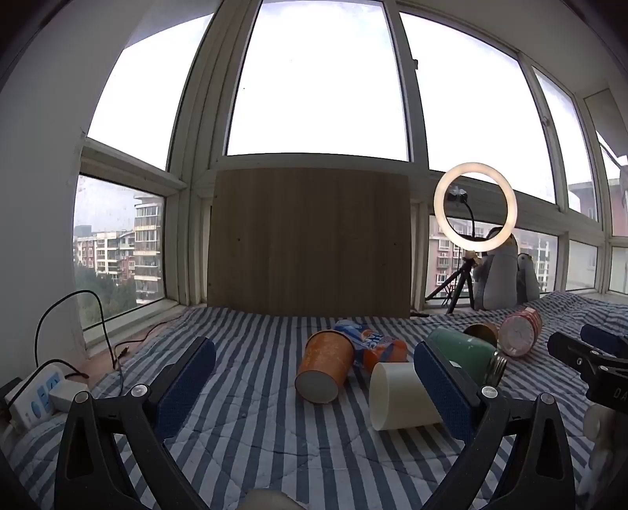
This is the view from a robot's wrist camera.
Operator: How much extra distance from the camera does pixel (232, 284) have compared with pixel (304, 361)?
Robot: 13.4 inches
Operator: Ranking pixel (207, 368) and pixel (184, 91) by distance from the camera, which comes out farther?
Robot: pixel (184, 91)
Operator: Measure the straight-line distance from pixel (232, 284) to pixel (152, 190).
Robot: 13.7 inches
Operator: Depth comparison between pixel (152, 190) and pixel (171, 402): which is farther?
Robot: pixel (152, 190)
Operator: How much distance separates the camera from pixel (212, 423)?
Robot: 7.7 inches
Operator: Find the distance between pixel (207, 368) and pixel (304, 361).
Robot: 7.6 inches
